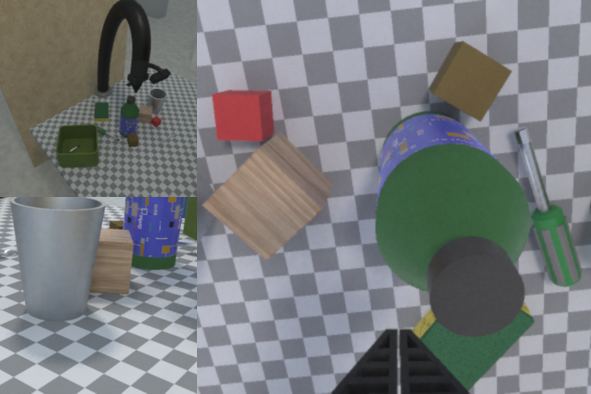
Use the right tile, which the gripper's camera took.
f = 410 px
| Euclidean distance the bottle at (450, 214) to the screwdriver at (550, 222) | 16.5 cm |
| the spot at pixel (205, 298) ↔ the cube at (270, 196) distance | 14.0 cm |
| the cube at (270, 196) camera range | 24.7 cm |
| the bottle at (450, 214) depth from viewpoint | 14.9 cm |
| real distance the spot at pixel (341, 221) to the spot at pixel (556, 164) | 16.3 cm |
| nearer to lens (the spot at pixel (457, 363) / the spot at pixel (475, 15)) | the spot at pixel (475, 15) |
